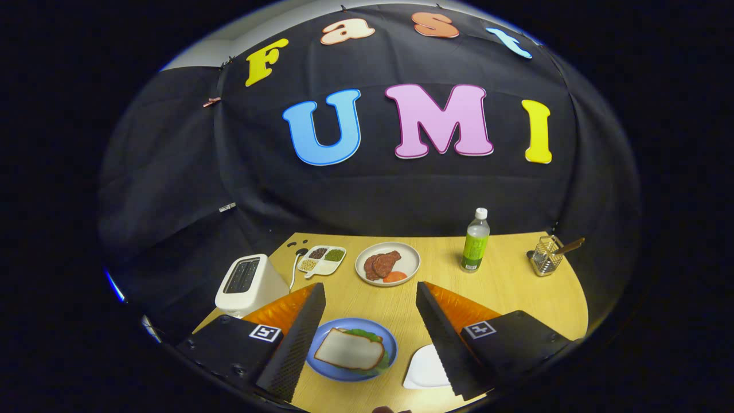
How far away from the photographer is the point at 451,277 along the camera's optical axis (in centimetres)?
46.2

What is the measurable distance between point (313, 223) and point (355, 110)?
61.3 cm

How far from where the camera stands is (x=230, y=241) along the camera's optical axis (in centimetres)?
84.2

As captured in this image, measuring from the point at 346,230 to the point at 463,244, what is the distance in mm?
500

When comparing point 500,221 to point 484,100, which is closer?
point 484,100

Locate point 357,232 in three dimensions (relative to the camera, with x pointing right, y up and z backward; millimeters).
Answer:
(-63, -90, -823)

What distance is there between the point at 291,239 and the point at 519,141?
106.9 centimetres

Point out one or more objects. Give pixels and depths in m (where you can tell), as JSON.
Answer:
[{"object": "white divided dish", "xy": [322, 259], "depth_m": 0.631}, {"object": "blue plate", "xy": [321, 367]}, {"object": "white tray", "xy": [425, 367]}, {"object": "wire holder", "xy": [545, 255]}, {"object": "leafy greens", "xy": [360, 334], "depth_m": 0.322}, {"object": "toaster", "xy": [248, 284], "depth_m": 0.329}]

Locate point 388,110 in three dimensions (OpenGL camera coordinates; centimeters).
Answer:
(5.5, 39.4, -53.3)

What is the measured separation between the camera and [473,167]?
21.56 inches

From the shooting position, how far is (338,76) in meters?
0.500

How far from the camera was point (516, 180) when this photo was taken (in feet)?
1.693

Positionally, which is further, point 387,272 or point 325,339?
point 387,272

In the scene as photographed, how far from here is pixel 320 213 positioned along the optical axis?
2.744ft

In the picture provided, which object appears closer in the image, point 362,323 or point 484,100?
point 362,323

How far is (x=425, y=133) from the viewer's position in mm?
537

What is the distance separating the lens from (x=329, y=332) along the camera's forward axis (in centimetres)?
32.9

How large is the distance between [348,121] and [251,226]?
87.2 centimetres
